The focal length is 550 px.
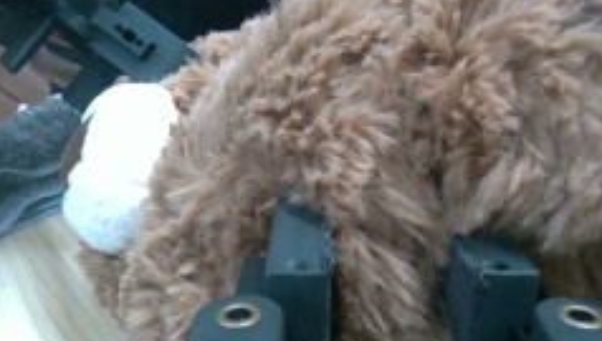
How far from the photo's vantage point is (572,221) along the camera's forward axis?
0.072 m

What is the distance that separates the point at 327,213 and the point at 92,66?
0.218 m

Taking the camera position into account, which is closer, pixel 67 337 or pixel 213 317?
pixel 213 317

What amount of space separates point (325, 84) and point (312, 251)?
0.086 ft

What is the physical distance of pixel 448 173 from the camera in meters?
0.078

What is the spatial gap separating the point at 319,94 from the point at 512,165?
0.030m

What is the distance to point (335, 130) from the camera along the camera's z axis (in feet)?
0.266

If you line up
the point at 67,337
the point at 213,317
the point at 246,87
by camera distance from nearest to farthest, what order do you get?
the point at 213,317, the point at 246,87, the point at 67,337

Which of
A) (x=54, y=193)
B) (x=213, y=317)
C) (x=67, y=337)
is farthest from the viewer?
(x=54, y=193)

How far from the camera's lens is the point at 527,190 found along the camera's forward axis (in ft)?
0.240

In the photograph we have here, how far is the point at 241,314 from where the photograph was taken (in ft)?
0.226

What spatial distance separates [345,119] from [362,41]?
0.042 ft

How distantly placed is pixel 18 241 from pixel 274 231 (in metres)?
0.280

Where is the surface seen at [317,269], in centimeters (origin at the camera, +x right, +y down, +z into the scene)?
(0.2, 1.3, 7.0)

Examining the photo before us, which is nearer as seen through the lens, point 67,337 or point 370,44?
point 370,44

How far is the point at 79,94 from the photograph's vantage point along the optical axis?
27.0 cm

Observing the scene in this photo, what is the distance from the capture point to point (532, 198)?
2.89 inches

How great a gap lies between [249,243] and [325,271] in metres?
0.024

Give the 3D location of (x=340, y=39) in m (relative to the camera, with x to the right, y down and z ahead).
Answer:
(0.006, -0.020, 0.085)

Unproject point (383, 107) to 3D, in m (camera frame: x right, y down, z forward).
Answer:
(0.012, -0.009, 0.081)

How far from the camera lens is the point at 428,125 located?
79 mm

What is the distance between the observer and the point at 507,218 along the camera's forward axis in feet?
0.249

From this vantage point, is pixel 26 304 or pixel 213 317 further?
pixel 26 304
